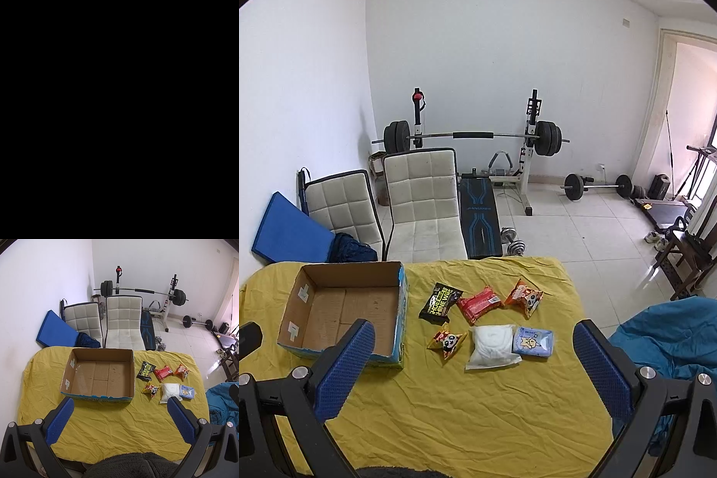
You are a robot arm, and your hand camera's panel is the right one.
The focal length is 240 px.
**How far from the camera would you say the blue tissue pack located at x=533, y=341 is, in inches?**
21.4

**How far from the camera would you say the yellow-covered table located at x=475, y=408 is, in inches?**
17.2

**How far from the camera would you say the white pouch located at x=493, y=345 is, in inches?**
20.4

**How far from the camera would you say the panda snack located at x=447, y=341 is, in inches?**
20.7

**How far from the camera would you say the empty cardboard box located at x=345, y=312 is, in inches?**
23.5

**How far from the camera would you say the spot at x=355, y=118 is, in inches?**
64.8

